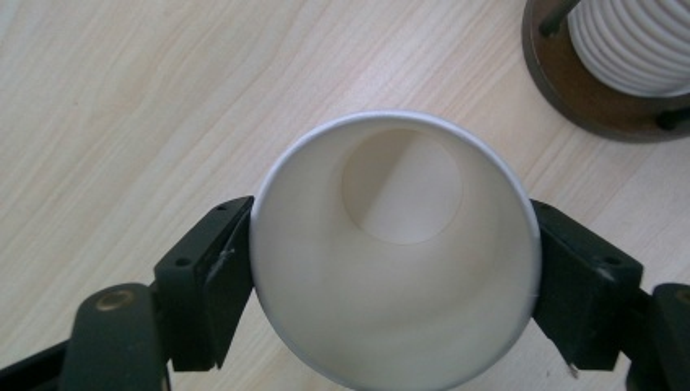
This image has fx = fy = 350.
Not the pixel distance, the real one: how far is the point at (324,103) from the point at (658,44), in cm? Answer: Best guess: 13.2 cm.
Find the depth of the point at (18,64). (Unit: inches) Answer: Roughly 7.7 in.
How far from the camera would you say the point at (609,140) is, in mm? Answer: Around 165 mm.
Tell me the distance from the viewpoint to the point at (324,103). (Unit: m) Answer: Estimated at 0.179 m.
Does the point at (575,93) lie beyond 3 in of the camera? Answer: yes
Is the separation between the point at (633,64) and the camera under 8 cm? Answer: no
